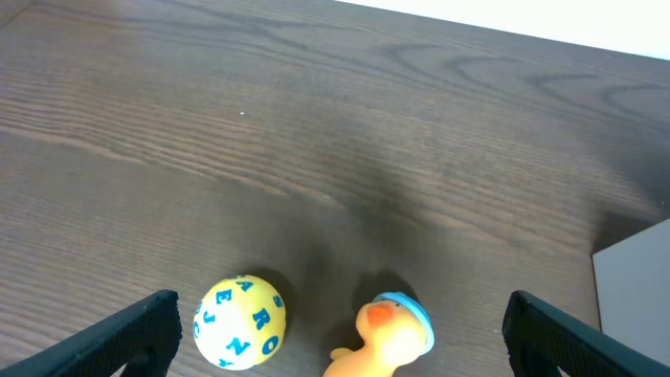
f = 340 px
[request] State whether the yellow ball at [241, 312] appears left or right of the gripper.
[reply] left
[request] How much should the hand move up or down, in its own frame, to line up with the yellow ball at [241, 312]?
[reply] down: 10.3 cm
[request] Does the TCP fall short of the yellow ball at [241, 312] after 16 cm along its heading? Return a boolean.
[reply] false
